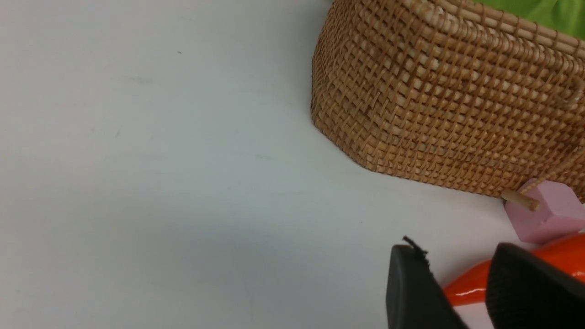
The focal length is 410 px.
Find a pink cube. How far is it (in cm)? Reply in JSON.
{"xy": [541, 225], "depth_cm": 29.3}
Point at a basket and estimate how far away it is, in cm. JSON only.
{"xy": [448, 102], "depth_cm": 26.5}
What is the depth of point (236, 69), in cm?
35.2
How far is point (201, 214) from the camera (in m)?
0.241
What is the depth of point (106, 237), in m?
0.214
